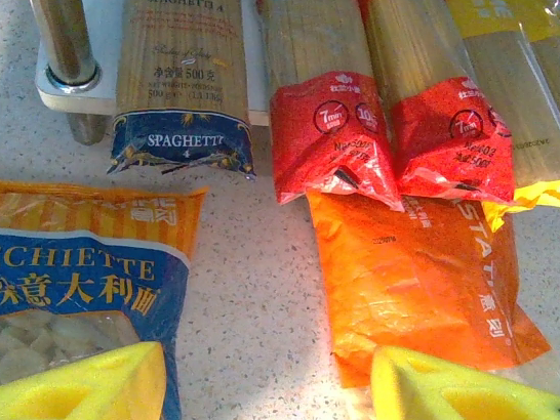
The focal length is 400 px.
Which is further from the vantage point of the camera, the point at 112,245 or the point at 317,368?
the point at 317,368

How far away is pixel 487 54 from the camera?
31.0 centimetres

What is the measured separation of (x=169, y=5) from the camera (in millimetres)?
240

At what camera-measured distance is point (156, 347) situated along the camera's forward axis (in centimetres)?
8.6

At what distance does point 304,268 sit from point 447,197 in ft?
0.363

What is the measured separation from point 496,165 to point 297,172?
0.121 meters

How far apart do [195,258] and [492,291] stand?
7.95 inches

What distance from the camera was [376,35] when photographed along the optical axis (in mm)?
286

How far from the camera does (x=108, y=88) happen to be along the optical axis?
23.7 cm

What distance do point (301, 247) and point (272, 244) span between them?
0.90 inches

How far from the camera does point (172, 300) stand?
227 mm

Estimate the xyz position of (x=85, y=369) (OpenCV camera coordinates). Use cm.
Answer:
(-3.7, 3.0, 7.3)

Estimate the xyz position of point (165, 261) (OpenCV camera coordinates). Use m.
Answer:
(-0.064, 0.029, 0.220)

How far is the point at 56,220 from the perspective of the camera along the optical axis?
0.672ft

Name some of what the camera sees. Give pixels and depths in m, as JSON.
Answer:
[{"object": "orange bag", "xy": [414, 282], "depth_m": 0.259}, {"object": "blue-orange orecchiette bag", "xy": [46, 302], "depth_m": 0.175}]

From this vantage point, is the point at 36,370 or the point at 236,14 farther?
the point at 236,14

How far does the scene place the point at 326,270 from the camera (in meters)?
0.288
